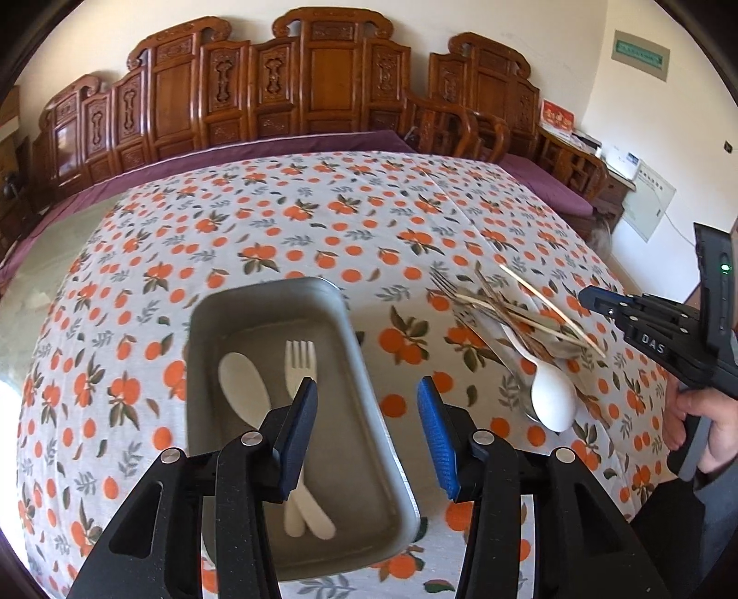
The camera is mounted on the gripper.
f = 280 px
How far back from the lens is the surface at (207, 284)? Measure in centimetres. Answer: around 28.4 cm
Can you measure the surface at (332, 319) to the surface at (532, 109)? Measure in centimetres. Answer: around 172.7 cm
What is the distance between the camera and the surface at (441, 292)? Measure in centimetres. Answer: around 30.9 cm
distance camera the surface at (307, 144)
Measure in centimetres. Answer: around 91.2 cm
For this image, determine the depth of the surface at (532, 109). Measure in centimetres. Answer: around 109.1 cm
